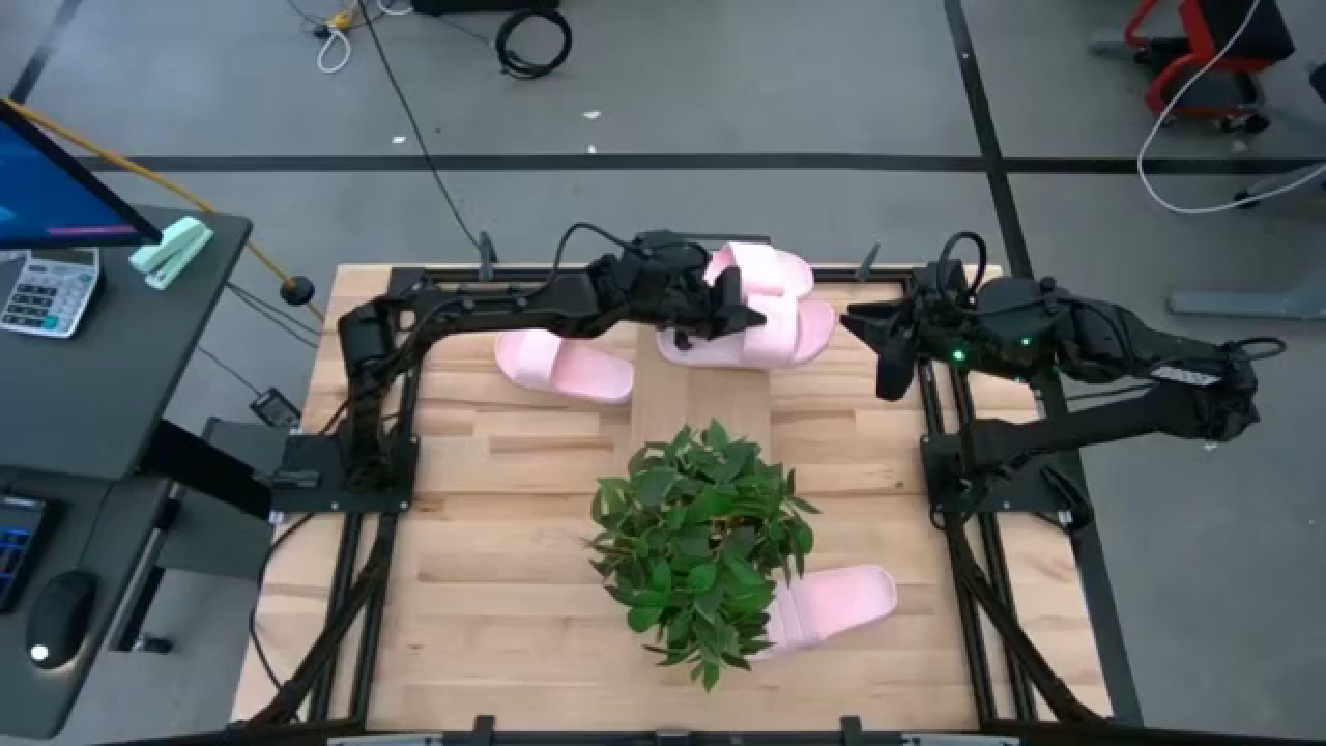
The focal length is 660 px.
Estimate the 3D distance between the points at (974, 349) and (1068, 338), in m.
0.081
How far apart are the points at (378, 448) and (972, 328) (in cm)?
75.1
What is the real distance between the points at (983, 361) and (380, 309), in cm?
64.6
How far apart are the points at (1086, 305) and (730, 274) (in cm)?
36.9
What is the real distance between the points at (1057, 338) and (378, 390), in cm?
72.5
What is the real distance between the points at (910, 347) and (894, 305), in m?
0.093
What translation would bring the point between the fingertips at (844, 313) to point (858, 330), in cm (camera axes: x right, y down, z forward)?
0.9, 2.1, -2.5
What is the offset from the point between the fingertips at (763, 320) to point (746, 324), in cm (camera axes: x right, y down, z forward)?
-2.6, 0.8, -2.5
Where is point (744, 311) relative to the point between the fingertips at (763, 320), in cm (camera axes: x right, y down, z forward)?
-2.8, -0.9, -2.3
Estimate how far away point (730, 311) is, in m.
0.793
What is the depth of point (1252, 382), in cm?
66.6
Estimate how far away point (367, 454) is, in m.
0.893
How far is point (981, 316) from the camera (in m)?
0.674
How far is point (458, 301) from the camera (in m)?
0.721
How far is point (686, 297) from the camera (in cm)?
84.2
